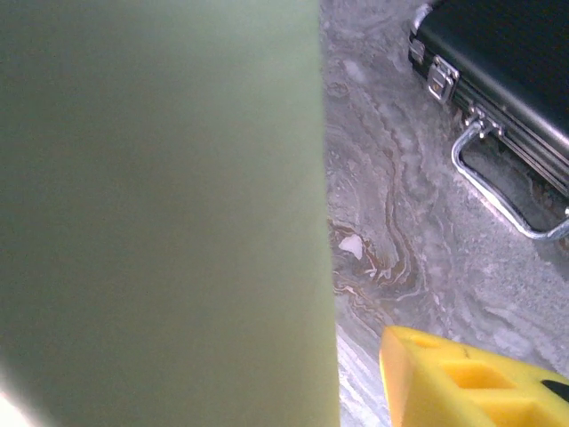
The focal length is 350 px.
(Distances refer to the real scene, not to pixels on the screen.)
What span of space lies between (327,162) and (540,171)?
0.17 meters

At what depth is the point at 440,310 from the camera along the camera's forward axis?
0.27 metres

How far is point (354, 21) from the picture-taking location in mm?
368

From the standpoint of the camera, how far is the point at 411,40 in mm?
295

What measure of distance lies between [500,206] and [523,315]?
8.2 centimetres

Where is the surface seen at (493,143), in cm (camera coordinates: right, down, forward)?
(17.7, -6.0, 29.3)

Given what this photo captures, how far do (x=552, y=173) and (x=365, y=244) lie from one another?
0.14 metres

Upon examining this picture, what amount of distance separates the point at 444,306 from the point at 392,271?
46mm

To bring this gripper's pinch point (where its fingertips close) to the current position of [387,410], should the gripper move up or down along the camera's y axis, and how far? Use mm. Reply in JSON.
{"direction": "down", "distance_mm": 110}

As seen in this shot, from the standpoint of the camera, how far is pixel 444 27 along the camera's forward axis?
0.871ft

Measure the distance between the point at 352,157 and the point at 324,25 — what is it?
0.16 metres

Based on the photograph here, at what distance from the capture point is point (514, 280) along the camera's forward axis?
259 millimetres

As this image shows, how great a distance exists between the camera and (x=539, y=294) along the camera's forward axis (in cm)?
25.2

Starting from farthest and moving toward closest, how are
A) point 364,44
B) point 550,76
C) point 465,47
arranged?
point 364,44
point 465,47
point 550,76

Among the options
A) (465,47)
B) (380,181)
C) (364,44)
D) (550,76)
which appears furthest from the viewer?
(364,44)

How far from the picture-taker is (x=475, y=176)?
278 millimetres

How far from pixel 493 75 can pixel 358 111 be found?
0.388 feet

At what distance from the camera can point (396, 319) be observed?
0.27 m

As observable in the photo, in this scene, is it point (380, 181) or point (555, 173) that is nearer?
point (555, 173)

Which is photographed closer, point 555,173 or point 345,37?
point 555,173

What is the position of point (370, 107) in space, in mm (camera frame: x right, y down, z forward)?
(81, -103, 333)

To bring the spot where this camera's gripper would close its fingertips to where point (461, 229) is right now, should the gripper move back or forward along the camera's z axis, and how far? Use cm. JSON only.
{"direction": "forward", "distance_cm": 18.6}

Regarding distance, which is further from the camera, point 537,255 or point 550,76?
point 537,255

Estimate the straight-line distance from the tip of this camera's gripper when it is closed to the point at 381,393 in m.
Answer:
0.20

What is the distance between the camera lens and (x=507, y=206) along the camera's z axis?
0.870 ft

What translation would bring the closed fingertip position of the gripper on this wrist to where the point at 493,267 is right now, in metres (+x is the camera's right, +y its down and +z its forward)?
(0.159, 0.006, 0.172)

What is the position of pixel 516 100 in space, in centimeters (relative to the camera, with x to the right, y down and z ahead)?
(16.1, -7.9, 24.0)
